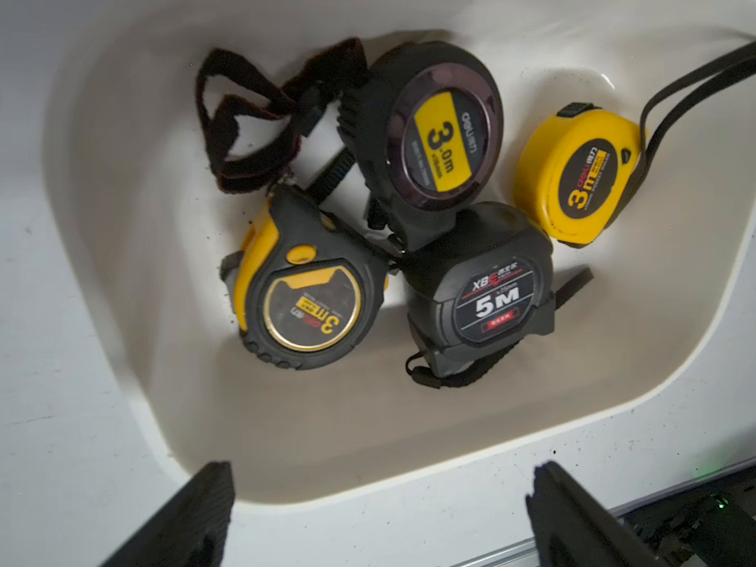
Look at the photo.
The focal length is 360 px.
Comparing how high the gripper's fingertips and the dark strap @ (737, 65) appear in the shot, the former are lower.
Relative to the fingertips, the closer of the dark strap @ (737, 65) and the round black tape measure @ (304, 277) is the round black tape measure.
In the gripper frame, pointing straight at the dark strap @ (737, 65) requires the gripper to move up.
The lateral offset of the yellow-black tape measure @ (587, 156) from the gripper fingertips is 91mm right.
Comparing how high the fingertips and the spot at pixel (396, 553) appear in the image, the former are higher.
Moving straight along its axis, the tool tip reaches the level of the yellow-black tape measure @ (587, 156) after 104mm.
